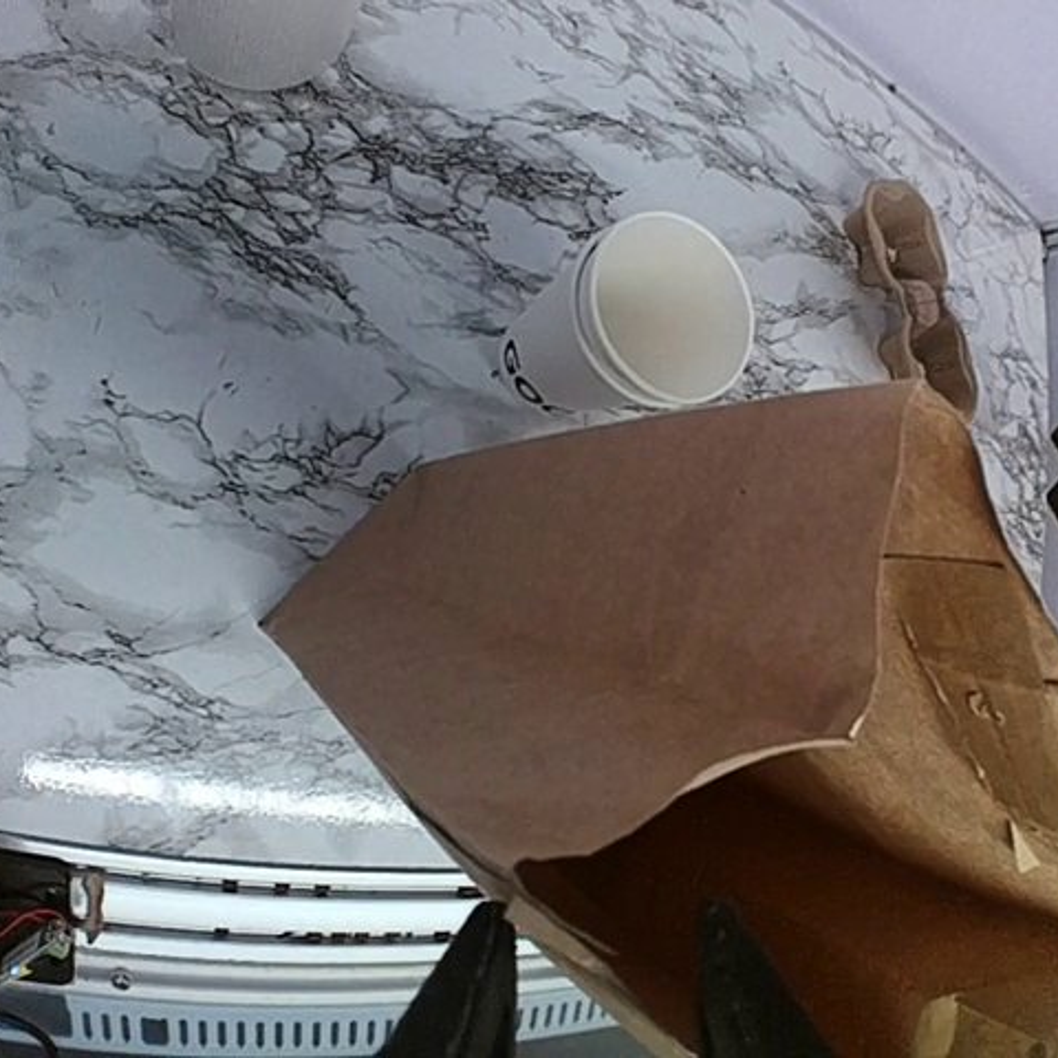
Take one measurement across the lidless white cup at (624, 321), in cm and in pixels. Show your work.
Physical size: about 7.9 cm
Edges: (621, 222), (628, 403)
Apparent size = sqrt((628 - 621)^2 + (403 - 222)^2) = 181 px
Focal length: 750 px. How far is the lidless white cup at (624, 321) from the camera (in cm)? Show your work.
Distance = focal length * physical size / apparent size = 750 * 7.9 / 181 = 32.7 cm
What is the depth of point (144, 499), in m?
0.309
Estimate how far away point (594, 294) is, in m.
0.290
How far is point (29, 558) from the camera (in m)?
0.279
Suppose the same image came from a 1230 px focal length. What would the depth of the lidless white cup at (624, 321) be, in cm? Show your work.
Distance = focal length * physical size / apparent size = 1230 * 7.9 / 181 = 53.7 cm
